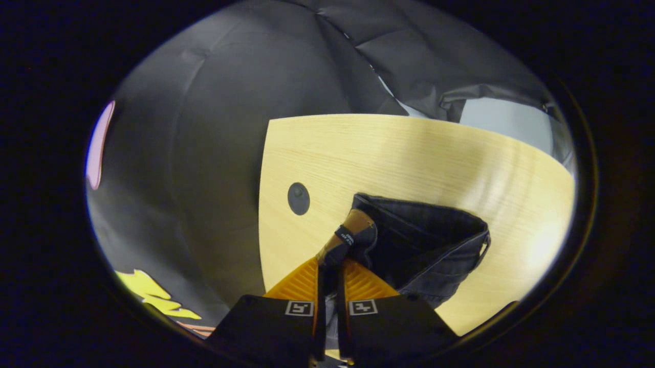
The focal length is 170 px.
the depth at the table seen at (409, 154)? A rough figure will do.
Looks like 132 mm.
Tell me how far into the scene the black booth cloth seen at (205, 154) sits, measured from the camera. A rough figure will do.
The camera is 215 mm from the black booth cloth seen at (205, 154).
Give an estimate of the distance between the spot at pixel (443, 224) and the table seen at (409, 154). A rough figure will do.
I'd say 77 mm.
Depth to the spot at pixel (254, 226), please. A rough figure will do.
335 mm from the camera.
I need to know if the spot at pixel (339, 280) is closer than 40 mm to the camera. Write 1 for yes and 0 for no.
0
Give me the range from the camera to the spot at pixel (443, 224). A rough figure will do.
I'd say 112 mm.
